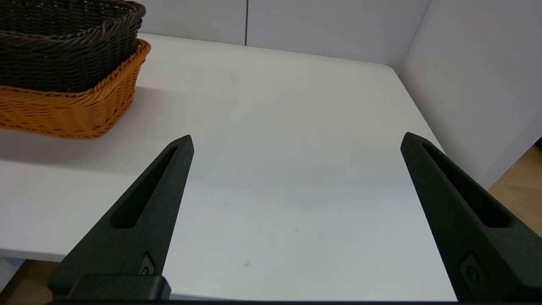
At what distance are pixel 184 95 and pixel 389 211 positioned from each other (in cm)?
39.0

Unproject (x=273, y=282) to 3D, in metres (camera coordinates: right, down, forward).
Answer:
(0.002, 0.118, 0.250)

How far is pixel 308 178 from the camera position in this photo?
0.359 m

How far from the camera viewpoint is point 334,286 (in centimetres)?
25.2

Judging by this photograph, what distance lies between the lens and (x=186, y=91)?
511mm

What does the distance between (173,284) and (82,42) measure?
0.930ft

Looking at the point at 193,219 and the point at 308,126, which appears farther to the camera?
the point at 308,126

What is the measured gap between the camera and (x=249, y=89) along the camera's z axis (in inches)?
21.26

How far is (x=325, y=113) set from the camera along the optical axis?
0.493 m

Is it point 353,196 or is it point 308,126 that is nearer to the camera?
point 353,196

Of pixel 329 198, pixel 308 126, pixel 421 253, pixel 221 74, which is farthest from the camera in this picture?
pixel 221 74

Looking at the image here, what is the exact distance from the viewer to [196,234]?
0.282 m

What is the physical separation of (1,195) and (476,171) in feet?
2.068

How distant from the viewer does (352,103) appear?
1.732 ft

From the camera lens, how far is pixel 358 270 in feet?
0.876

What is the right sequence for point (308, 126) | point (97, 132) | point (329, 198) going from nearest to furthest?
point (329, 198), point (97, 132), point (308, 126)

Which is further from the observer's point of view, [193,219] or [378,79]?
[378,79]

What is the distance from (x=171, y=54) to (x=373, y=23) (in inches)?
18.72

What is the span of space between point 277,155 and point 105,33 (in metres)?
0.267

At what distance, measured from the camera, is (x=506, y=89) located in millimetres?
386

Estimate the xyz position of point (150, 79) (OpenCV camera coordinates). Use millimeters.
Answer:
(-238, -147, 533)

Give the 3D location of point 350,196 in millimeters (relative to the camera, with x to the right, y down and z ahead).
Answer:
(98, 52, 342)

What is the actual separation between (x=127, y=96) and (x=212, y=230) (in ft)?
0.869
